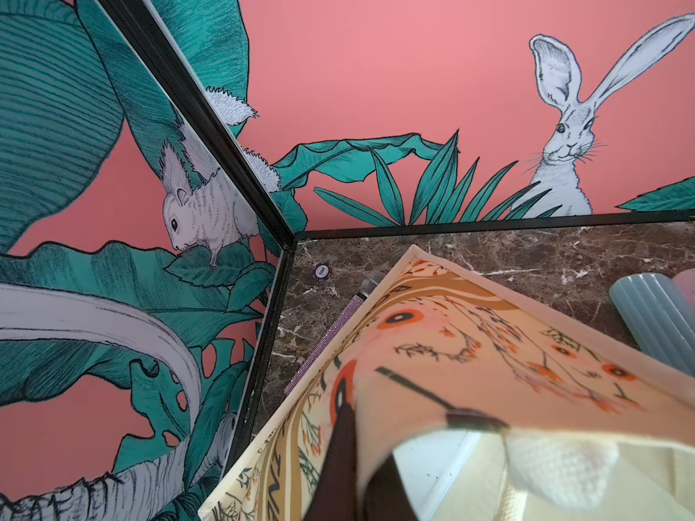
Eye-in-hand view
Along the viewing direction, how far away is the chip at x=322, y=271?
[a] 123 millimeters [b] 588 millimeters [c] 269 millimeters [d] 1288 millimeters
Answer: [b]
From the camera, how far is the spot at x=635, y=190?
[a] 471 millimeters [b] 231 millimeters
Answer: [a]
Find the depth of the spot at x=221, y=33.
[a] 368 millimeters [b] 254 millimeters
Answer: [a]
